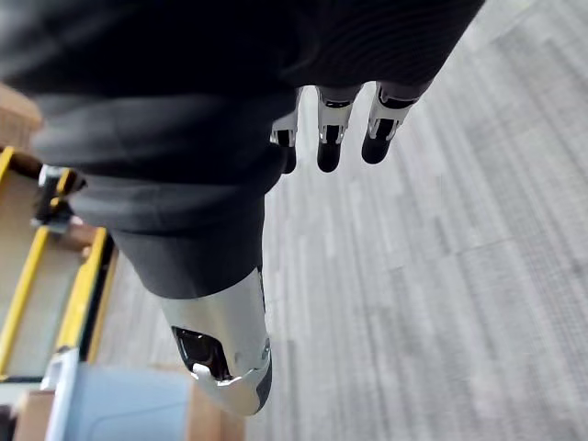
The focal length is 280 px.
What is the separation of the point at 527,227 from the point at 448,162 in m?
0.21

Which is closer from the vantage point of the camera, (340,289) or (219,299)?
(219,299)

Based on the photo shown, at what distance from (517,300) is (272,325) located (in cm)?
64.2

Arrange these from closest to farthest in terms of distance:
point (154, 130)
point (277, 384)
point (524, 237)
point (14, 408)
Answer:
point (154, 130) < point (524, 237) < point (14, 408) < point (277, 384)

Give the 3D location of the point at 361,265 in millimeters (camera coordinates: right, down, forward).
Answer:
(192, 92, 717)

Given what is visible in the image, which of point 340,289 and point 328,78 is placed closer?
point 328,78

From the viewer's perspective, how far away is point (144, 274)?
0.234 feet

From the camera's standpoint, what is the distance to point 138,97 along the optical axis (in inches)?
1.76

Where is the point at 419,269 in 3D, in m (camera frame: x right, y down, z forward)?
(0.287, 0.085, 0.606)

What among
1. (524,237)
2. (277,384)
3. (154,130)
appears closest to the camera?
(154,130)

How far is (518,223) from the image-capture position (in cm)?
50.2

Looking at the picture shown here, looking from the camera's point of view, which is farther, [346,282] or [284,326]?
[284,326]

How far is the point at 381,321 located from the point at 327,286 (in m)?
0.18

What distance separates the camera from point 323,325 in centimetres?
75.3

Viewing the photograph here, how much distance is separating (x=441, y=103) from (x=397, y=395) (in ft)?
2.20

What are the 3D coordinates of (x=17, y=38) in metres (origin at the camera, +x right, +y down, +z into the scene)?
(-0.036, -0.026, 0.036)

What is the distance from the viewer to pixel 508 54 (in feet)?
1.96

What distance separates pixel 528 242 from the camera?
48.3 centimetres

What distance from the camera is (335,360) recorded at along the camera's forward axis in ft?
2.29

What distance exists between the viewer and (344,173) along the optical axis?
0.85m

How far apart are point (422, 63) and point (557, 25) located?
2.588 ft

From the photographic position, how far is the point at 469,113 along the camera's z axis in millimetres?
622

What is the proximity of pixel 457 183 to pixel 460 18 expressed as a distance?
631 mm
